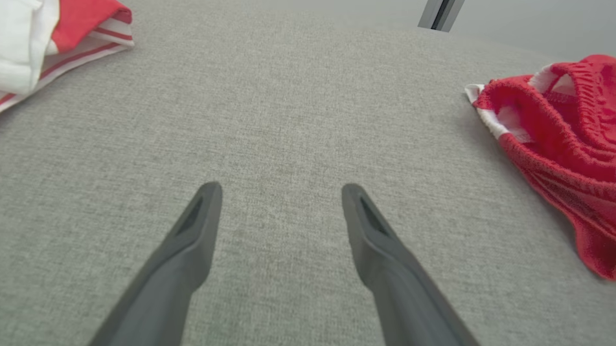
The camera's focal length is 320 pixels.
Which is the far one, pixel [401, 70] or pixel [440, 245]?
pixel [401, 70]
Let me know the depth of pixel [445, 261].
14.6 centimeters
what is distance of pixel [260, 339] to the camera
11.5 centimeters
